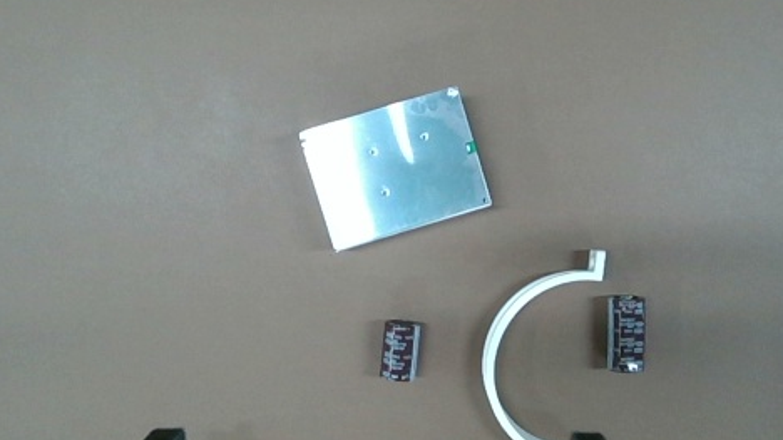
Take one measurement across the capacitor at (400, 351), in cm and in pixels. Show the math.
Physical size: about 4.9 cm
Edge pixels: (397, 379), (405, 320)
Size in pixels = sqrt((405 - 397)^2 + (379 - 320)^2) = 60 px
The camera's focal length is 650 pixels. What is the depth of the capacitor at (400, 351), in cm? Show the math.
Distance = focal length * physical size / size in pixels = 650 * 4.9 / 60 = 53.1 cm
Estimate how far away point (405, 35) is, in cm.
54.7
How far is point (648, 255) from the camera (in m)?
0.560
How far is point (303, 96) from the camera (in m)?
0.547
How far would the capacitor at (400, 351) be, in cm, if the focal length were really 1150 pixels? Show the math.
Distance = focal length * physical size / size in pixels = 1150 * 4.9 / 60 = 93.9 cm
